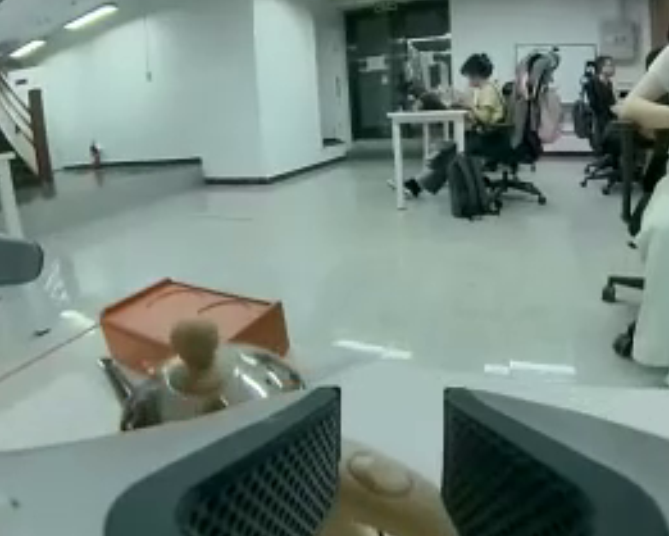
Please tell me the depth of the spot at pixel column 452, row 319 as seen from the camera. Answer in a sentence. Along the camera's viewing axis, the spot at pixel column 452, row 319 is 139.2 cm out.
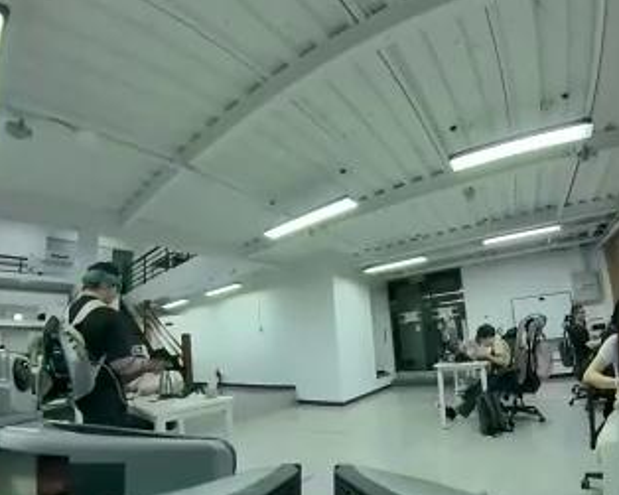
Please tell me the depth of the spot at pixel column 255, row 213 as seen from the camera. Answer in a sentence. Along the camera's viewing axis, the spot at pixel column 255, row 213 is 387.7 cm out.
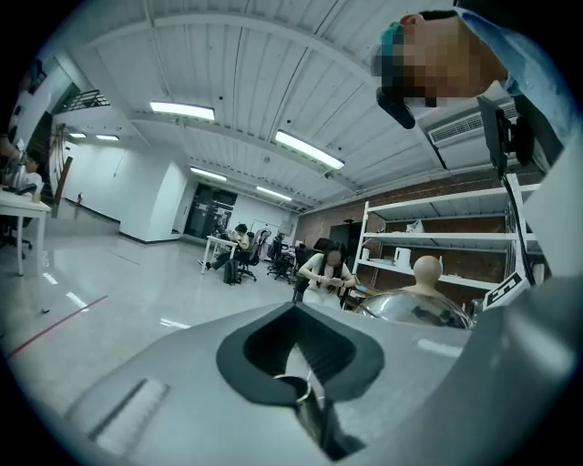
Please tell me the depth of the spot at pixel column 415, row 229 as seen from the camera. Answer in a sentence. Along the camera's viewing axis, the spot at pixel column 415, row 229 is 145.1 cm out.
